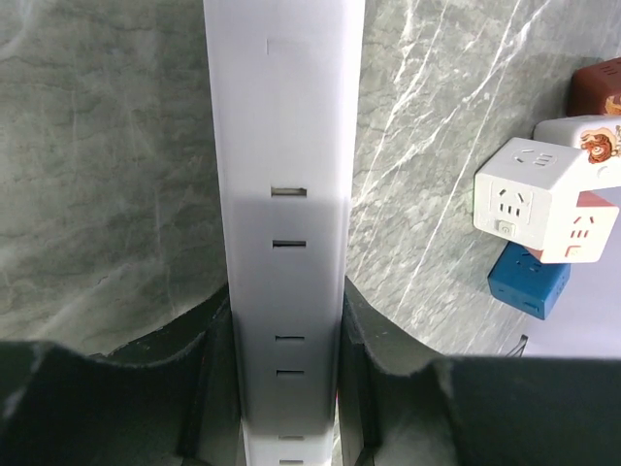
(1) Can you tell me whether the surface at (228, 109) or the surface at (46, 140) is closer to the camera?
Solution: the surface at (228, 109)
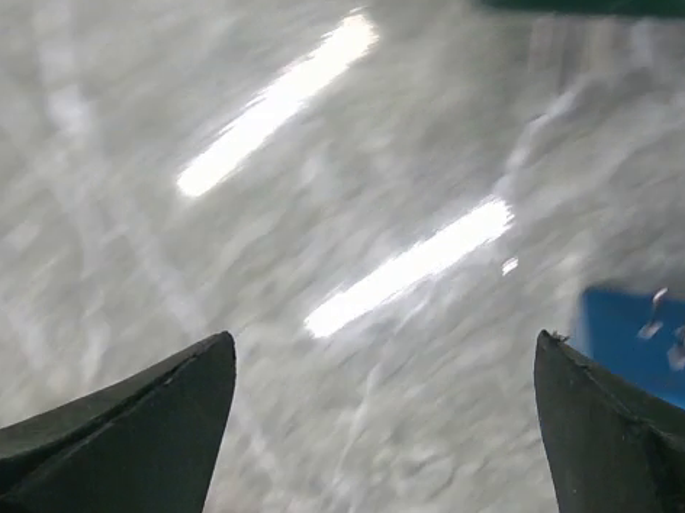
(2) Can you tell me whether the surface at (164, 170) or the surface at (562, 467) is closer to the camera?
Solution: the surface at (562, 467)
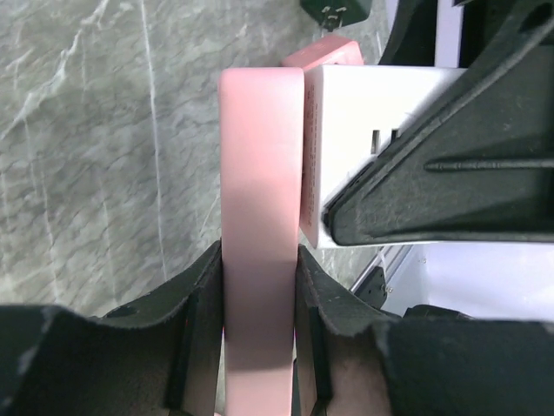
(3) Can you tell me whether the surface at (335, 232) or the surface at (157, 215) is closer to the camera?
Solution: the surface at (335, 232)
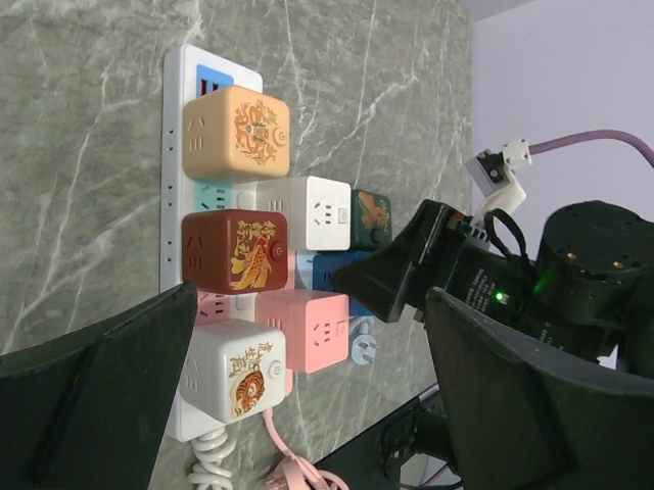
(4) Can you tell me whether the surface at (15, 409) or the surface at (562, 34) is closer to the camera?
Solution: the surface at (15, 409)
